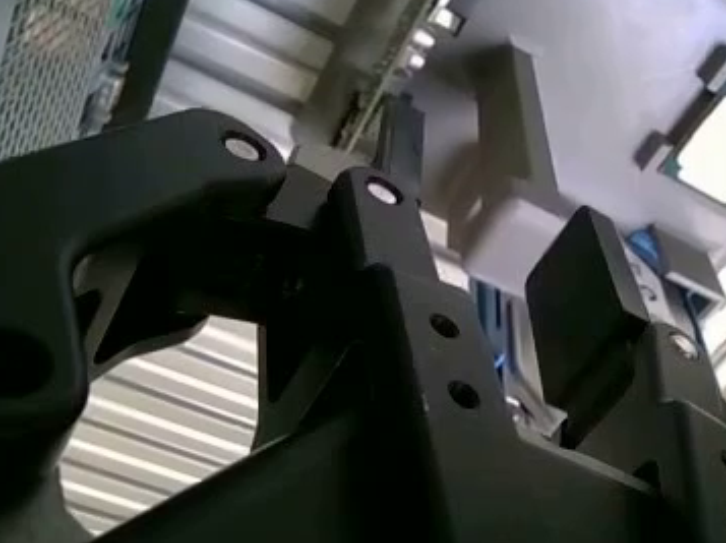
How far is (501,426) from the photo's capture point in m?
0.077

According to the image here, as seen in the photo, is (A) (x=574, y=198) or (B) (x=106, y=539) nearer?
(B) (x=106, y=539)

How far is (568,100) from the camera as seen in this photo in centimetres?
33.8

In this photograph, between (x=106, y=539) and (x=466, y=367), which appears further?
(x=466, y=367)

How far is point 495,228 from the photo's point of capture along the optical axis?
0.723 ft

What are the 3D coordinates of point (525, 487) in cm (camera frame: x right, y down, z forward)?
(1.5, 1.9, 7.1)

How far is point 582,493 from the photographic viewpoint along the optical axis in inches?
3.28

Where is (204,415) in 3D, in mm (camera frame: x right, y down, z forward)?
(-90, 82, 482)

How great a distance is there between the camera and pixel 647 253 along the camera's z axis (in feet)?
1.186

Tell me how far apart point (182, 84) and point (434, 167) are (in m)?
0.117

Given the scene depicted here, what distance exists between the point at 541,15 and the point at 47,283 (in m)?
0.284

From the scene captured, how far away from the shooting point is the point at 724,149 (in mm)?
328

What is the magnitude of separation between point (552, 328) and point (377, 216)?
0.162ft

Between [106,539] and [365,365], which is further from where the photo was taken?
[365,365]

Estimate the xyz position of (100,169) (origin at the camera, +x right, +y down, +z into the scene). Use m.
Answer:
(-0.029, -0.011, 0.093)

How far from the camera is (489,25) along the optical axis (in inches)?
12.72

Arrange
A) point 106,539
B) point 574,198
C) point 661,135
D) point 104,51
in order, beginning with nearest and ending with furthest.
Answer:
point 106,539 → point 104,51 → point 661,135 → point 574,198

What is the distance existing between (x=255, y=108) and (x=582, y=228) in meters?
0.243

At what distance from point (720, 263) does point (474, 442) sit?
1.150 feet

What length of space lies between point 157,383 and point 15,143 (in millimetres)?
243

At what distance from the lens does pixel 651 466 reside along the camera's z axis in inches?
3.73

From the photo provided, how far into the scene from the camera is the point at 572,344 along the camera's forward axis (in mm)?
132

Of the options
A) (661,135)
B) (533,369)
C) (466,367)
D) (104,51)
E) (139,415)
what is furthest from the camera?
(139,415)
